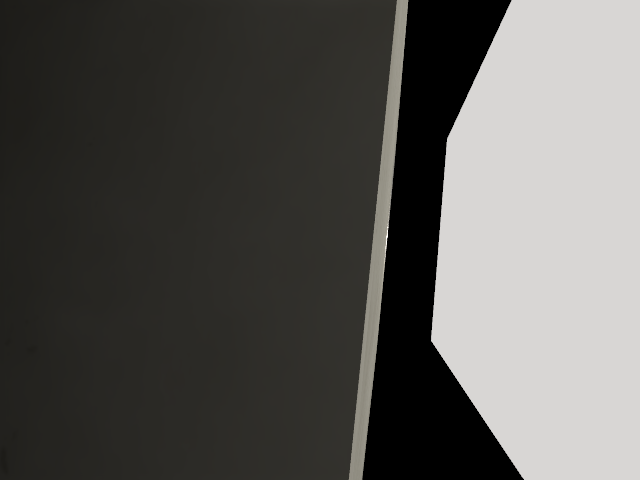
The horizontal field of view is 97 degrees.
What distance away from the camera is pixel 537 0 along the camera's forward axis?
8.213 feet

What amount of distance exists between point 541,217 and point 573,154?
0.486m

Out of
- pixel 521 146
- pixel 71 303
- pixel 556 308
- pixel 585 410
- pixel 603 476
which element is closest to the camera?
pixel 71 303

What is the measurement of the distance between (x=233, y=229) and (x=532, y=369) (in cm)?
250.7

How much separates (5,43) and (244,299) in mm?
652

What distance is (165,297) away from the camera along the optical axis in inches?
14.70

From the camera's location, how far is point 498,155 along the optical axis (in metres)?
3.097

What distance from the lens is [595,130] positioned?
160.7 cm

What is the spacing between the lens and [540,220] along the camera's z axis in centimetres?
210.3

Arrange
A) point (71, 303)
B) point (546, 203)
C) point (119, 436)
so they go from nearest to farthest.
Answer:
1. point (119, 436)
2. point (71, 303)
3. point (546, 203)

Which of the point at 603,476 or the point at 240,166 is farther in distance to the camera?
the point at 603,476

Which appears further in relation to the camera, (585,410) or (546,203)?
(546,203)

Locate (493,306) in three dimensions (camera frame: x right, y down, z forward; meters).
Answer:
(1.742, 0.668, 2.834)

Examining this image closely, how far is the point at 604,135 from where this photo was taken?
153.3 cm

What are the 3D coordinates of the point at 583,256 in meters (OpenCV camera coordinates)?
(1.499, 0.094, 1.606)

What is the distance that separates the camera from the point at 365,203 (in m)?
0.327

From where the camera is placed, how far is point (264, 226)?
0.353 meters

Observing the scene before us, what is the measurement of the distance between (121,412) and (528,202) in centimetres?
281.8

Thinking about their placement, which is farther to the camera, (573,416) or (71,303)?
(573,416)

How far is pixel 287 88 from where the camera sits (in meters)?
0.367

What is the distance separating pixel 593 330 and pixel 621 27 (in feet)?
5.245

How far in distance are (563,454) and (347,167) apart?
228.2 centimetres

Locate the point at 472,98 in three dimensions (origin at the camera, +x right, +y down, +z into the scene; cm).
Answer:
(241.8, -224.4, 447.6)
